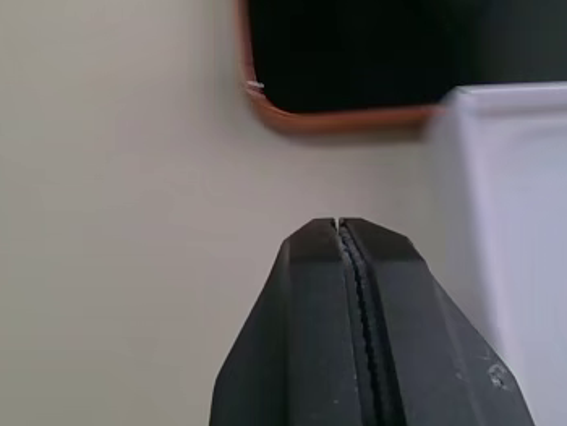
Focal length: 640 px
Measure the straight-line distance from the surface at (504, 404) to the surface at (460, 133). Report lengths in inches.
2.7
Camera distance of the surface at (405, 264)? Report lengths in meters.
0.077
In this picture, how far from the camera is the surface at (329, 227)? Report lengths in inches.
3.6
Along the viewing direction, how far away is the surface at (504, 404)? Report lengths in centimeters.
6.3
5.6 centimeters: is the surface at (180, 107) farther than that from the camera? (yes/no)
yes
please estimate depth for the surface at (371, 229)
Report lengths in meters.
0.088
